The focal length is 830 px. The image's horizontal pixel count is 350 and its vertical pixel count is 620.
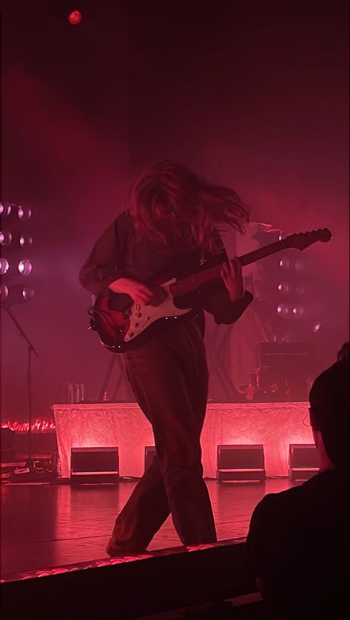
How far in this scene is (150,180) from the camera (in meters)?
3.73

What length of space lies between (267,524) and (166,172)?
2.53 metres

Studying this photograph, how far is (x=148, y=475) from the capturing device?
3.62 m

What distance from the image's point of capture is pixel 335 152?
459 centimetres

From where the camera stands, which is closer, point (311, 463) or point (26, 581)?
point (26, 581)

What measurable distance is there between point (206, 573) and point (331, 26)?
10.3 feet

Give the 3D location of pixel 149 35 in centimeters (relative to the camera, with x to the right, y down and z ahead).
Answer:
(-13, -133, 402)

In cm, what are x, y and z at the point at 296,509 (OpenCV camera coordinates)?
(21, 35, 145)

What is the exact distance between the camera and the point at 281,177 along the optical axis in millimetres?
4352

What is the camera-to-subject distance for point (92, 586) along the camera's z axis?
127 inches

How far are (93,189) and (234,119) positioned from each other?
3.52 ft

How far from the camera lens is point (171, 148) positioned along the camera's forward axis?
12.7 feet

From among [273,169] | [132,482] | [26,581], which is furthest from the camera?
[273,169]

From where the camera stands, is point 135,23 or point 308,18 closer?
point 135,23

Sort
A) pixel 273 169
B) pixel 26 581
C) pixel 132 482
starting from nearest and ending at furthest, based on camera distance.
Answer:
pixel 26 581, pixel 132 482, pixel 273 169

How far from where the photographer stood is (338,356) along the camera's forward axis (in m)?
1.76

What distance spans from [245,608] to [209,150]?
6.99 feet

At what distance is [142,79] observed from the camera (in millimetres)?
3910

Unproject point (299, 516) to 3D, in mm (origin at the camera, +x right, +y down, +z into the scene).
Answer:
(216, 360, 1444)

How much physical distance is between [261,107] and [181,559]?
2.33m

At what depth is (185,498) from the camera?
3.64 meters

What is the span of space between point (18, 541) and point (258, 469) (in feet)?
4.42
